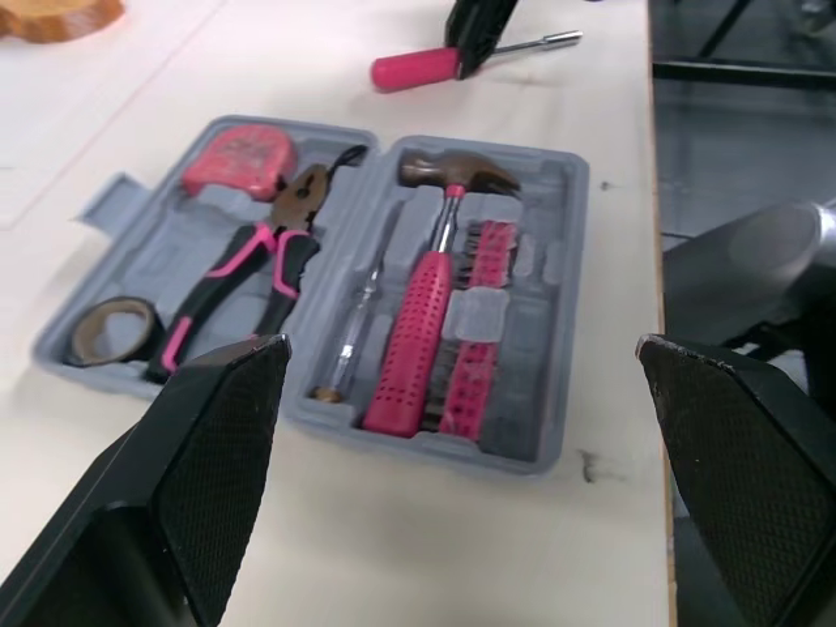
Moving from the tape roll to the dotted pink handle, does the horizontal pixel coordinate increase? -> Yes
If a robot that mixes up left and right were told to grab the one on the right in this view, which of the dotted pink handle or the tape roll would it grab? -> The tape roll
